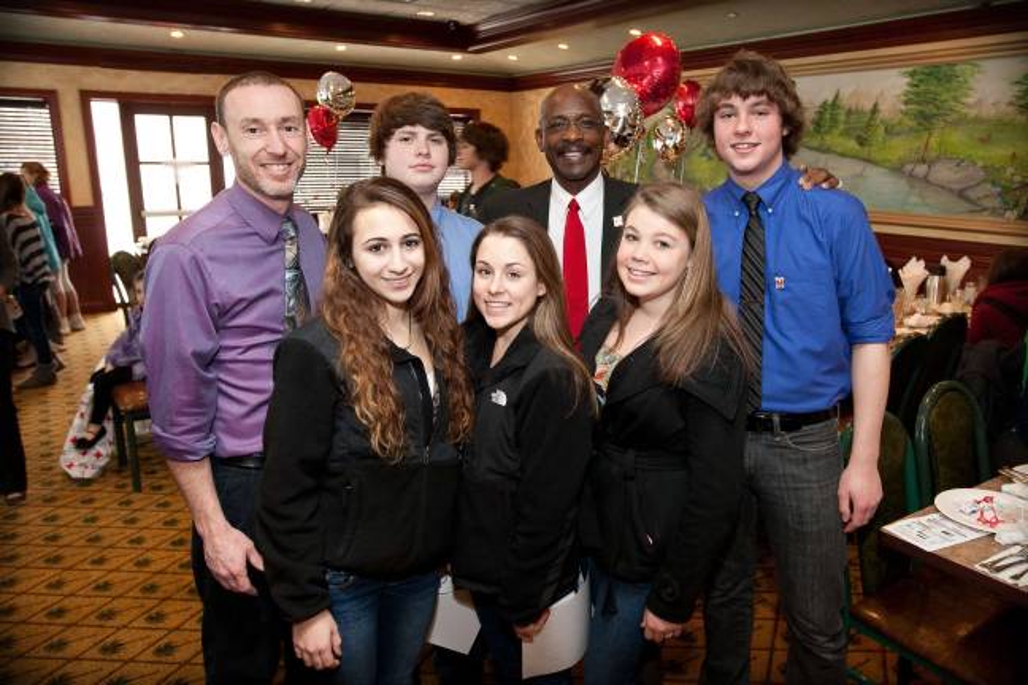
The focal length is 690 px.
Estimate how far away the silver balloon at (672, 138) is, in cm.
497.7
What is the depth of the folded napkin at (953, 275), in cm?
504.7
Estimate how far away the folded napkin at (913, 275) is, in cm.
489.5
